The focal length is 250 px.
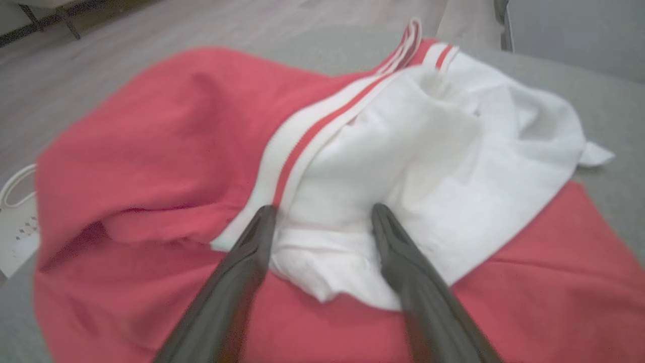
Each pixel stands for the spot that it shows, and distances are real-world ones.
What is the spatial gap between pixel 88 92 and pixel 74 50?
0.514m

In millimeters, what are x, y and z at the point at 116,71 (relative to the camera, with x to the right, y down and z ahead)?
(-881, -519, 1009)

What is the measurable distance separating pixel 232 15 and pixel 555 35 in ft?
5.099

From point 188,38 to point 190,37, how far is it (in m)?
0.013

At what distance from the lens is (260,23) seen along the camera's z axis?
1.364m

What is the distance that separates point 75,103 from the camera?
866mm

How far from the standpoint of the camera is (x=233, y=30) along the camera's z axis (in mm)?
1291

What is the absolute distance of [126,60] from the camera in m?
1.073

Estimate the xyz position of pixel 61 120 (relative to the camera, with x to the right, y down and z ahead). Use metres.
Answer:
(-0.901, -0.249, 0.802)

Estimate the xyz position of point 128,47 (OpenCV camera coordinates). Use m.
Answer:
(-0.950, -0.712, 1.157)

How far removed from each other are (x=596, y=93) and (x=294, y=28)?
4.668 feet

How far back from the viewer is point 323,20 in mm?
1407

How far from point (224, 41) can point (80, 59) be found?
2.203 feet

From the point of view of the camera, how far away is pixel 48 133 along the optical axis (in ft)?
2.484

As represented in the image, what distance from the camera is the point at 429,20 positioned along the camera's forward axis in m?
1.459

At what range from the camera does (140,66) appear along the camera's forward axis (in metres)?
1.035

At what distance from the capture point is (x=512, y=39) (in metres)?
0.898
